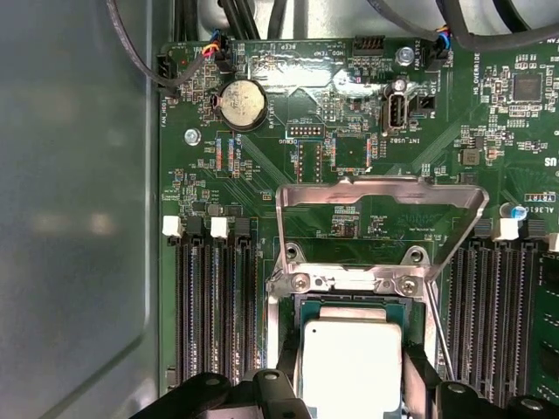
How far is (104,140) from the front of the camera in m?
0.123

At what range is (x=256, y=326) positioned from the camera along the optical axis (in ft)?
0.526

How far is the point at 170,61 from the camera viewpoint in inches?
5.99

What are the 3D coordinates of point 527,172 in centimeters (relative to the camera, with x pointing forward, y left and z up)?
(14.8, -10.8, 1.9)

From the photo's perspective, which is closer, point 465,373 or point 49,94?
point 49,94

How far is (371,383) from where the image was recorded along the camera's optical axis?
145mm

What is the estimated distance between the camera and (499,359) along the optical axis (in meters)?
0.148

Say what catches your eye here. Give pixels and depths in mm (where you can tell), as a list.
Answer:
- cpu cover (383, 188): 91 mm
- case wall (79, 218): 111 mm
- thin wire locking lever (438, 328)
- coin battery (241, 105): 151 mm

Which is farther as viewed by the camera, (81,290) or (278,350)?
(278,350)

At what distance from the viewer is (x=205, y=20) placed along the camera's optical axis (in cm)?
17.3

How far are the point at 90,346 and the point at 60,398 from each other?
18 millimetres

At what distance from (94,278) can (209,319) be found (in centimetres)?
5.8

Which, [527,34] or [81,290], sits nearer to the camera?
[81,290]

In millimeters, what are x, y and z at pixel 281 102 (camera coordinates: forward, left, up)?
(155, -2, 51)

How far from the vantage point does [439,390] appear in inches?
4.03

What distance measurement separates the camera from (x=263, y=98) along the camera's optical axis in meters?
0.150

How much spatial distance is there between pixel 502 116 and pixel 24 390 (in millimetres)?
194

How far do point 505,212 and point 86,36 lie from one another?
0.173 m
